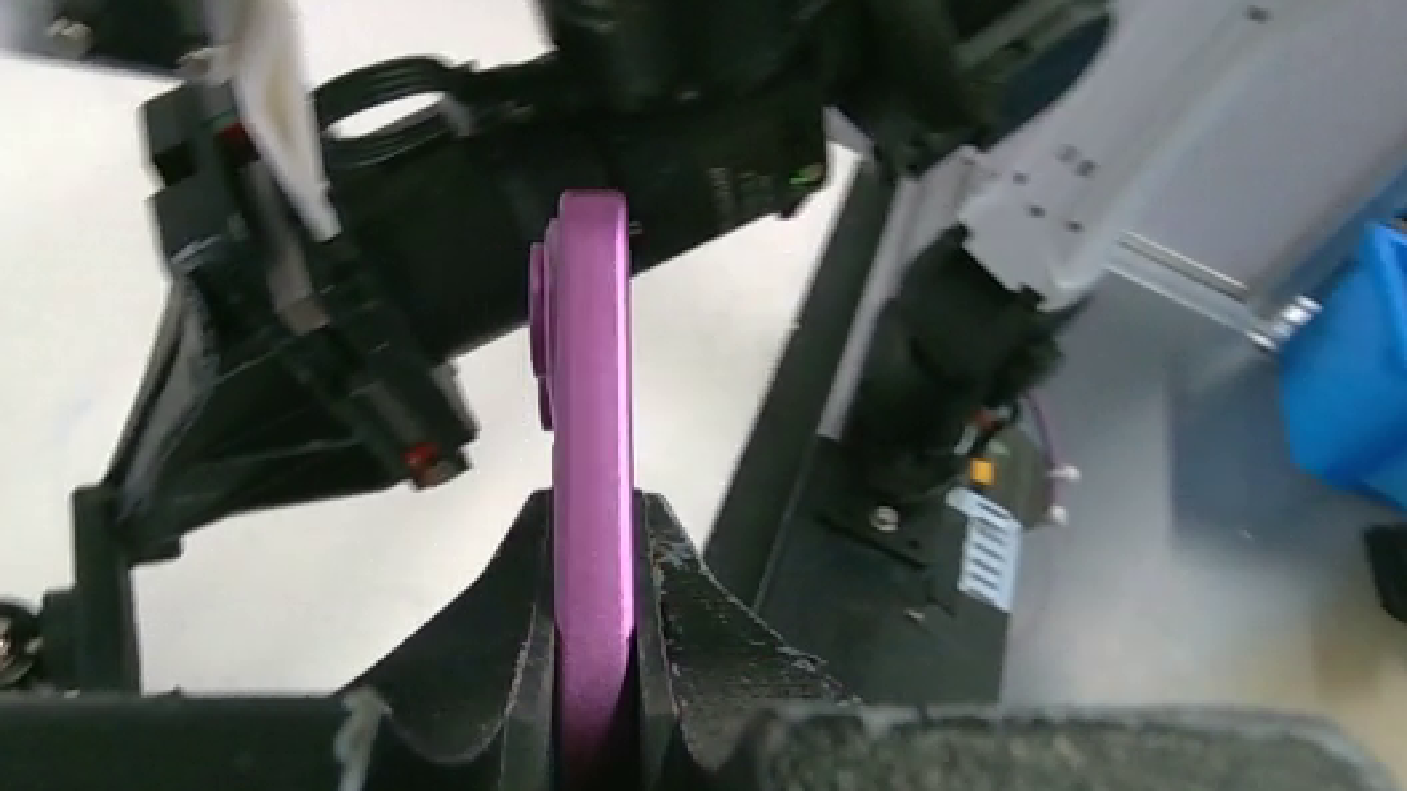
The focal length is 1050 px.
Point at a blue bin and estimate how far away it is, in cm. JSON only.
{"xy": [1387, 382], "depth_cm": 65.7}
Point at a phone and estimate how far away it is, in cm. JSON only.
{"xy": [595, 438], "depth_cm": 10.9}
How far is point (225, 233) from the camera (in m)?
0.198
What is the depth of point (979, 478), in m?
0.630
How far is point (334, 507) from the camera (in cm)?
49.9
